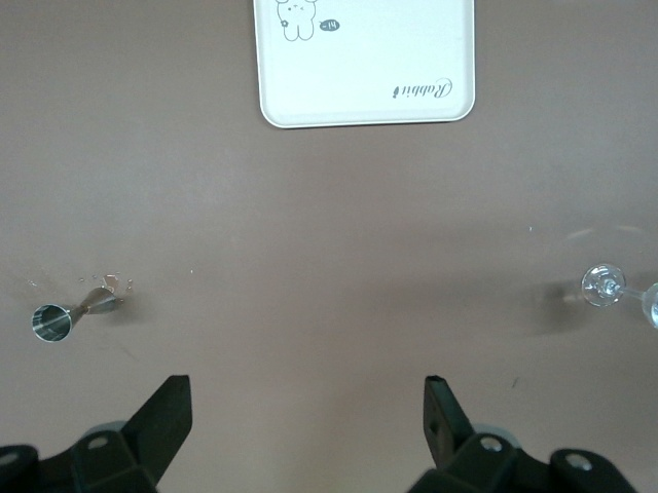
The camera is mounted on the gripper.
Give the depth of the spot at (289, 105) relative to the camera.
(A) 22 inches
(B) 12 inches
A
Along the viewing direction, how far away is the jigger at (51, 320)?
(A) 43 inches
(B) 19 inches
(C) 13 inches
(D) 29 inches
B
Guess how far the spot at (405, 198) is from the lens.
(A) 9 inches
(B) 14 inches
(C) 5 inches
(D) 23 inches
D
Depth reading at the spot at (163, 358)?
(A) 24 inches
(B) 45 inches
A
